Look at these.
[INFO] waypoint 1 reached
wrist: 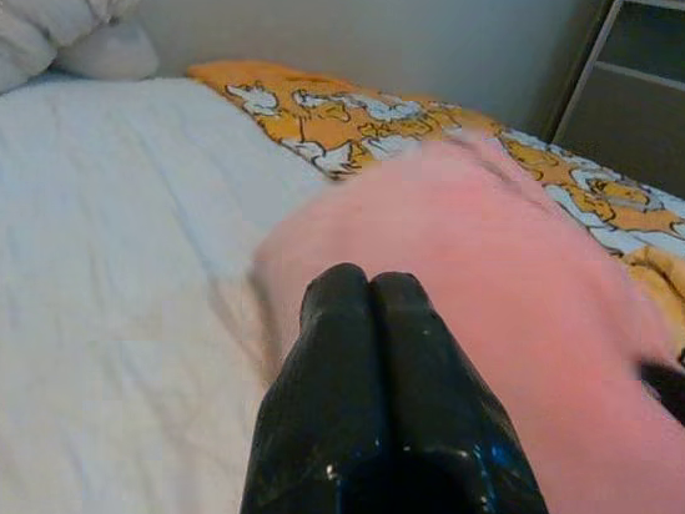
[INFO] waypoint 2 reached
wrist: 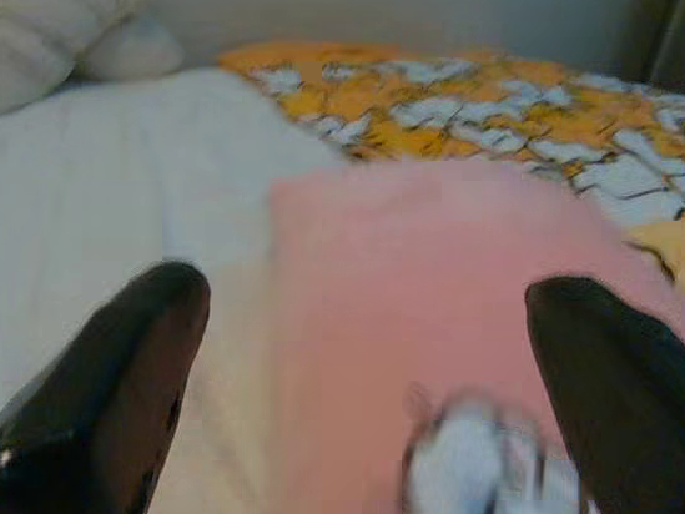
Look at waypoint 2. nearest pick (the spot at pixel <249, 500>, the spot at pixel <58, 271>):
The spot at pixel <249, 500>.
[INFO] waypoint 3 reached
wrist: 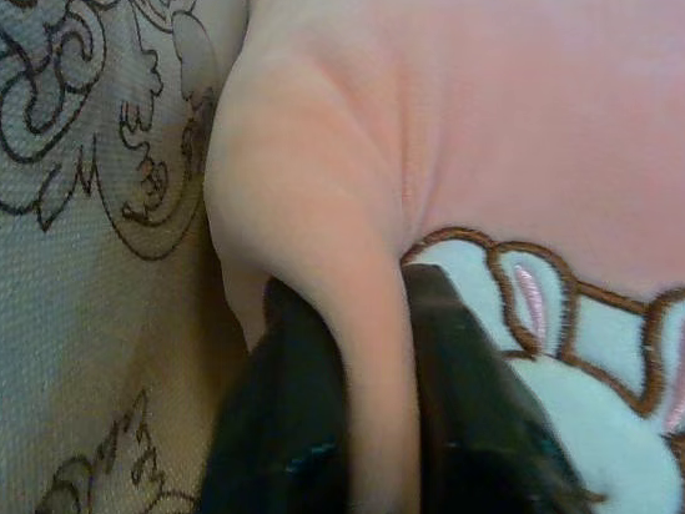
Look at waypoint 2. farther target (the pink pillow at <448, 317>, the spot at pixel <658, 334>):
The pink pillow at <448, 317>.
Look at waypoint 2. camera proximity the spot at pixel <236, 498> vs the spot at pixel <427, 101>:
The spot at pixel <236, 498>.
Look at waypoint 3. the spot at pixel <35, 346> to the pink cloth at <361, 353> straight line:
7 cm.
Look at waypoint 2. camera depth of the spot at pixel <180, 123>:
77 cm.
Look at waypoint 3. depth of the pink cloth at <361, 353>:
7 cm.
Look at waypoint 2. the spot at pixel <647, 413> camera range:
7 cm.
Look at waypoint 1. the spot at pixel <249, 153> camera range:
80 cm.
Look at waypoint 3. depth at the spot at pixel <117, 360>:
13 cm.
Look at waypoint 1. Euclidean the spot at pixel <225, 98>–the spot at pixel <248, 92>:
6 cm.
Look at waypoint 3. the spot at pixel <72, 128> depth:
10 cm.
